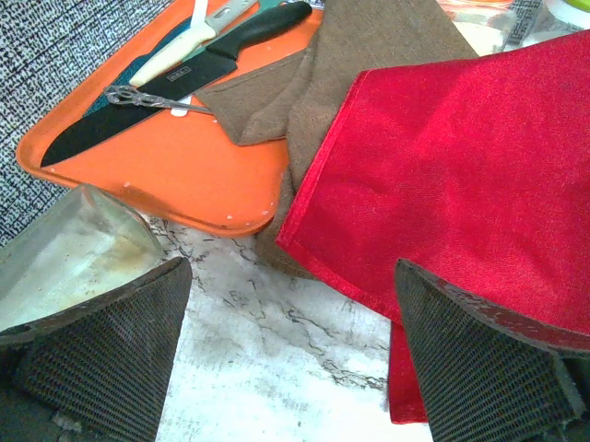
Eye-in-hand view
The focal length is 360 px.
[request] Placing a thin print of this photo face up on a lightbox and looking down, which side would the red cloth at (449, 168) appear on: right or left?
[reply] Right.
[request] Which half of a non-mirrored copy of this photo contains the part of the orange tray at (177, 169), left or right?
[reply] Left.
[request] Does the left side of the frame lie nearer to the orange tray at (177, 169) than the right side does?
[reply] Yes.
